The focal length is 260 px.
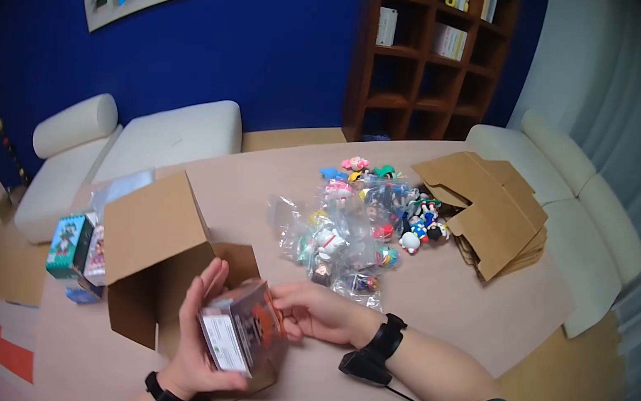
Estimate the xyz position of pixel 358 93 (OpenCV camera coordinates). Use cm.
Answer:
(26.5, -74.2, 164.2)

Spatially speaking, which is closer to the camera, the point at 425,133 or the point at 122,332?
the point at 122,332

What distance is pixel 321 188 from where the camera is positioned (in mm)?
549

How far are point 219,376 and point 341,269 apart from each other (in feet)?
0.839

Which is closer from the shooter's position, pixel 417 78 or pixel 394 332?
pixel 394 332

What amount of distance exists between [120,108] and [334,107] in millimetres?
1807

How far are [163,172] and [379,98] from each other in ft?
4.978

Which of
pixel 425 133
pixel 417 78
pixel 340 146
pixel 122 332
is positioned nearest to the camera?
pixel 122 332

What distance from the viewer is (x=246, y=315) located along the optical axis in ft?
0.771

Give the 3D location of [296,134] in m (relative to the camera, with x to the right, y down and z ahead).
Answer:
(-0.189, -0.531, 1.988)

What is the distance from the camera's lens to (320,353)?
33.0 centimetres

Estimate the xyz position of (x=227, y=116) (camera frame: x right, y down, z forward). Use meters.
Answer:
(-0.603, -0.558, 1.537)

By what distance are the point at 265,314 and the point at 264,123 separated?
6.013 feet

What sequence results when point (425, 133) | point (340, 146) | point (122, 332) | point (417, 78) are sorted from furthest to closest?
point (425, 133) > point (417, 78) > point (340, 146) > point (122, 332)

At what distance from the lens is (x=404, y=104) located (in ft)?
5.522

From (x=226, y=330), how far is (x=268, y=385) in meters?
0.158

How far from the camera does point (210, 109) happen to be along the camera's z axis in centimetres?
157.9

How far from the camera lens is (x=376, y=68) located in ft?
4.977

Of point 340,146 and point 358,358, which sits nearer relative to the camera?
point 358,358

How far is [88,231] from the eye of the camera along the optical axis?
1.039ft

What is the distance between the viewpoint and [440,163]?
557mm

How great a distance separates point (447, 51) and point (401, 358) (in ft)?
6.443

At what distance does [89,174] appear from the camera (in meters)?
1.157
